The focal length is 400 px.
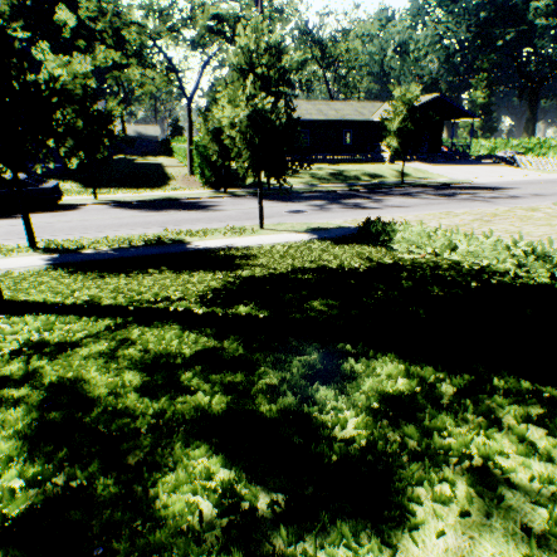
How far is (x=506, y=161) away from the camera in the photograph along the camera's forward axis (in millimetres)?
41933

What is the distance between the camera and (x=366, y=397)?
9.65 feet

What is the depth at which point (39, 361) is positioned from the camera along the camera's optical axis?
13.7 feet

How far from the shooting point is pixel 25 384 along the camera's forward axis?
380 centimetres

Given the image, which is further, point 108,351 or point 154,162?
point 154,162

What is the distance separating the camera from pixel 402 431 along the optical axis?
103 inches

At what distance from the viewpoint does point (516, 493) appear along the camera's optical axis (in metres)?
2.07

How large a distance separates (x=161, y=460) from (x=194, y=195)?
22683 mm

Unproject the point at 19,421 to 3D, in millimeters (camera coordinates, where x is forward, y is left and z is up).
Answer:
(3132, 1898, -1061)

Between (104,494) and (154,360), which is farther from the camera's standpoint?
(154,360)

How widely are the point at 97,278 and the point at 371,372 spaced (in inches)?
293

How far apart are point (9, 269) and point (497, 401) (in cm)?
1153

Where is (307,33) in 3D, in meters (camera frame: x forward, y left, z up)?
(64.45, -4.82, 39.02)

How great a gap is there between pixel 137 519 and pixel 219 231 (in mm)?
12458

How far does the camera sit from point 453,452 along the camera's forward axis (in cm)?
235

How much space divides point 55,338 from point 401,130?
83.1ft

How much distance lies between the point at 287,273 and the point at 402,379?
460cm

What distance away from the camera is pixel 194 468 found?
2485mm

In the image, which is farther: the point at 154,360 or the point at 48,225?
the point at 48,225

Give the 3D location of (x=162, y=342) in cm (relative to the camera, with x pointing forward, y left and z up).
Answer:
(454, 125, -71)

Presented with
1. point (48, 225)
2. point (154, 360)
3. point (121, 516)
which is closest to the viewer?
point (121, 516)

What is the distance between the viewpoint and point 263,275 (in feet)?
25.1

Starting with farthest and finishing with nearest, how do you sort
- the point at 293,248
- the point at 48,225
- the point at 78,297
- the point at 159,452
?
the point at 48,225 > the point at 293,248 > the point at 78,297 > the point at 159,452
